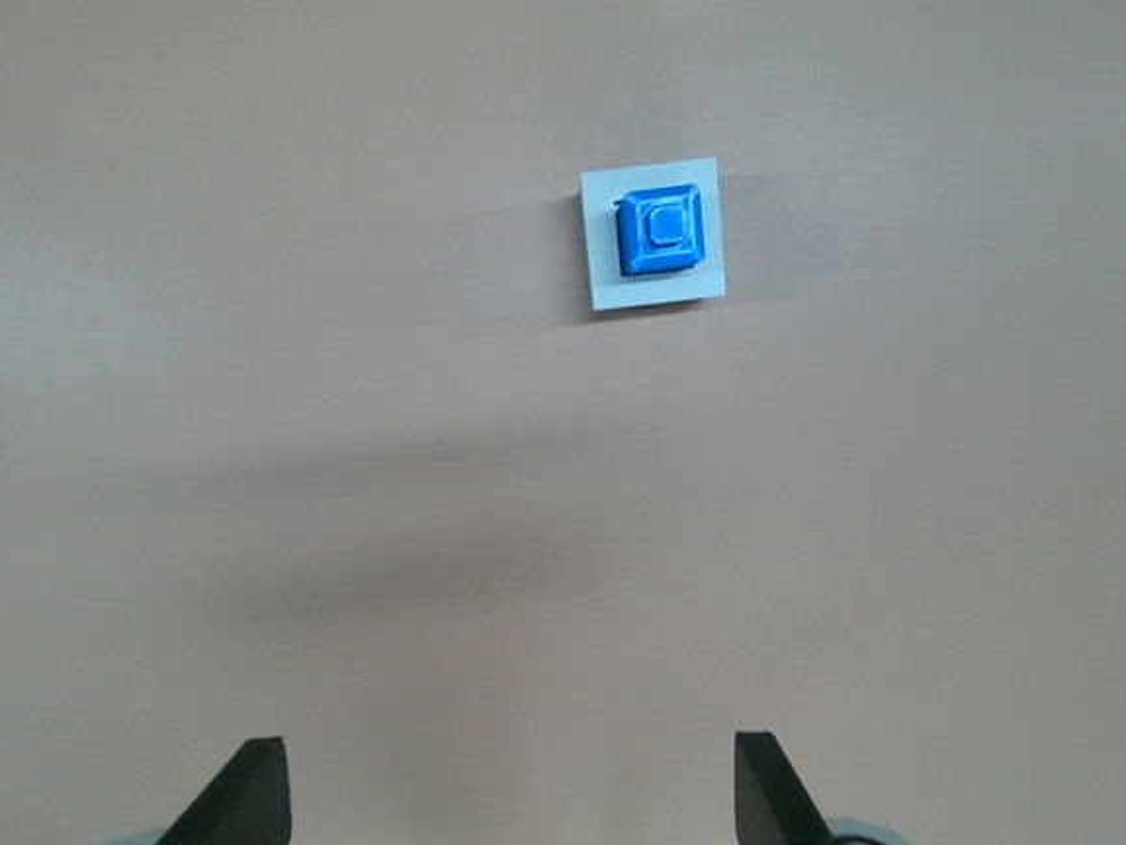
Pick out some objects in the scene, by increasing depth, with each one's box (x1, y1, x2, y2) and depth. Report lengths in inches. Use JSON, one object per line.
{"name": "blue plastic gem", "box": [616, 184, 706, 276], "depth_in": 19.1}
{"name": "light blue square block", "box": [581, 158, 725, 311], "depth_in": 19.8}

